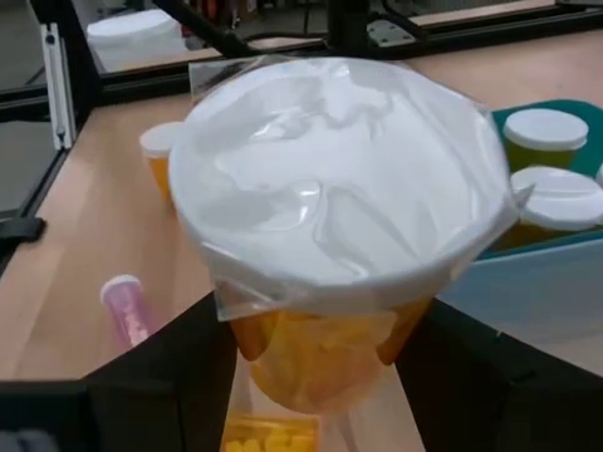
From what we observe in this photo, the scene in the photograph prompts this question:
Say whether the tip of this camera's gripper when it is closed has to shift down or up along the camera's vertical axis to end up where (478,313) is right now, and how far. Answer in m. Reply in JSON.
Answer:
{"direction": "down", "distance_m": 0.024}

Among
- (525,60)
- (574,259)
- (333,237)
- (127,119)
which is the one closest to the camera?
(333,237)

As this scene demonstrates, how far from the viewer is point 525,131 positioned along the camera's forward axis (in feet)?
0.861

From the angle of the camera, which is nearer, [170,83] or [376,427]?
[376,427]

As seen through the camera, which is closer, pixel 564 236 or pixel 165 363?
pixel 165 363

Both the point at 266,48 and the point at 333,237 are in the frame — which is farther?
the point at 266,48

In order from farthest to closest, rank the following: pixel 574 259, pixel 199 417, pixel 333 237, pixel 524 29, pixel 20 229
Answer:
1. pixel 524 29
2. pixel 20 229
3. pixel 574 259
4. pixel 199 417
5. pixel 333 237

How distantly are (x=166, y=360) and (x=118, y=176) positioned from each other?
14.59 inches

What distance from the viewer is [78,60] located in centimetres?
48.7

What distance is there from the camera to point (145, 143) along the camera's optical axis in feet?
0.974

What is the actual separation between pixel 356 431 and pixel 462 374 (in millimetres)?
144

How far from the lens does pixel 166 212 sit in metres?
0.338

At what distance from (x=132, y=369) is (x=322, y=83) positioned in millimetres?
51

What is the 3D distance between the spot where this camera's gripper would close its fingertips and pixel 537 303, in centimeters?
15.3

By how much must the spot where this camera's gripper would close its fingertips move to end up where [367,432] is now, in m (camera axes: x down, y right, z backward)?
(0.079, 0.029, -0.085)

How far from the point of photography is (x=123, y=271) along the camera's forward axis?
287 millimetres

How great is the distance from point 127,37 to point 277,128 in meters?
2.136

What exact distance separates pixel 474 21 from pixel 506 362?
2.161 ft

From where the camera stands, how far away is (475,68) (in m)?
0.521

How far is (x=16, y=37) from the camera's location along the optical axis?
3544 millimetres

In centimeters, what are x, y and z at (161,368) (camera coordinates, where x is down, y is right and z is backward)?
(2.2, -2.1, -6.0)

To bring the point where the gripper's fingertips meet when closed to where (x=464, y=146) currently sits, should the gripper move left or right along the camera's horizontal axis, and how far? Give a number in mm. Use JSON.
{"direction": "right", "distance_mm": 18}

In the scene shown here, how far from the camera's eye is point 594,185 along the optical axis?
21.5 centimetres

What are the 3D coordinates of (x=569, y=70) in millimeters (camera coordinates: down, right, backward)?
(-179, 307, -489)

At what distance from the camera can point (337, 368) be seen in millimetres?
65

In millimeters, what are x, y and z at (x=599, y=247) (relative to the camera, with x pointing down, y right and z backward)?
(10, 134, -192)

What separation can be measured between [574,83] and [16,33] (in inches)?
182.64
